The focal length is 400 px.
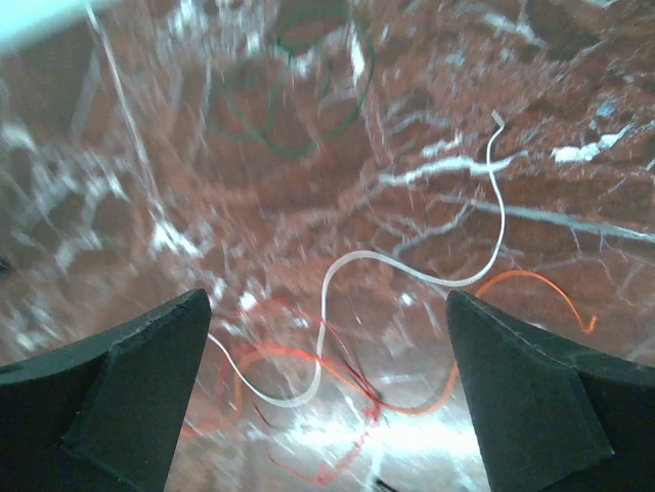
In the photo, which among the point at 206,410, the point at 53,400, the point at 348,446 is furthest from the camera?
the point at 206,410

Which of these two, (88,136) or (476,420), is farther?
(88,136)

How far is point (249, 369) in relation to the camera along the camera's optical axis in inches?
17.30

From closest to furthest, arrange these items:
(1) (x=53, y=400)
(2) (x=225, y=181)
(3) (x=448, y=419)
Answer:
1. (1) (x=53, y=400)
2. (3) (x=448, y=419)
3. (2) (x=225, y=181)

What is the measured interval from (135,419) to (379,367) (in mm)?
313

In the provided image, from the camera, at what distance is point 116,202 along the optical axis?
1.618 ft

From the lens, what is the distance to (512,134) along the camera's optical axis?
0.330 m

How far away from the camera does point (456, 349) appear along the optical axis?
0.367 feet

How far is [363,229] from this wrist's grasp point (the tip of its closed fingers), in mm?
239

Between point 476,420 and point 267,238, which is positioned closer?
point 476,420

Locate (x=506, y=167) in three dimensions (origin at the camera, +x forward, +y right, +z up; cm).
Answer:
(33.4, 14.7, 6.8)

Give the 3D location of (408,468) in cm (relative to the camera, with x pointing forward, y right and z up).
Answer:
(38.1, 7.5, -21.0)

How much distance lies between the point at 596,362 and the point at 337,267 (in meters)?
0.319

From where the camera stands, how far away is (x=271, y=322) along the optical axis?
42.5 centimetres

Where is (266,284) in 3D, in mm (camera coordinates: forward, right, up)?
(424, -67, -37)

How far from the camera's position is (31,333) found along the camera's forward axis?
1.868ft

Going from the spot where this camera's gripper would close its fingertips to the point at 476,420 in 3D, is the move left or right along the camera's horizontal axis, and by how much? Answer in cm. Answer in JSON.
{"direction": "right", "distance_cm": 4.1}

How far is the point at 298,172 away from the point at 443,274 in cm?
17.1

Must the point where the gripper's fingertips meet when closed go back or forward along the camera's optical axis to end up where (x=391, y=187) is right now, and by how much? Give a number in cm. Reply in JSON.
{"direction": "forward", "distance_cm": 22.1}

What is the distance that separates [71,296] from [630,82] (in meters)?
0.649

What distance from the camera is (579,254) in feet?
1.044

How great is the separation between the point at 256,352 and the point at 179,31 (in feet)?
1.193

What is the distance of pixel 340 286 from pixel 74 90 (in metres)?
0.426

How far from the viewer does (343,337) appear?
1.301 ft

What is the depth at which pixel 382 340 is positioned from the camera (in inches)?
15.06

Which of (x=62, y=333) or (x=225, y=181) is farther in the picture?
(x=62, y=333)

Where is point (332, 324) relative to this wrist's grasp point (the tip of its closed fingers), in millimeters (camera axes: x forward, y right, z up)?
(251, 8, -57)
